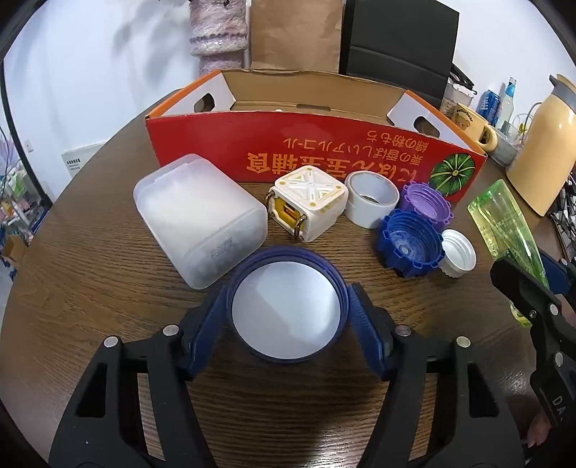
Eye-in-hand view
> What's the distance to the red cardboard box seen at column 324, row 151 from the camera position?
16.5 centimeters.
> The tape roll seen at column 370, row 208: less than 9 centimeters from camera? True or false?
False.
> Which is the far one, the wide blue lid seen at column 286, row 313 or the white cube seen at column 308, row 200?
The white cube.
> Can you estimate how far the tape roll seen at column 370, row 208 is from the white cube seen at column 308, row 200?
5.1 centimeters.
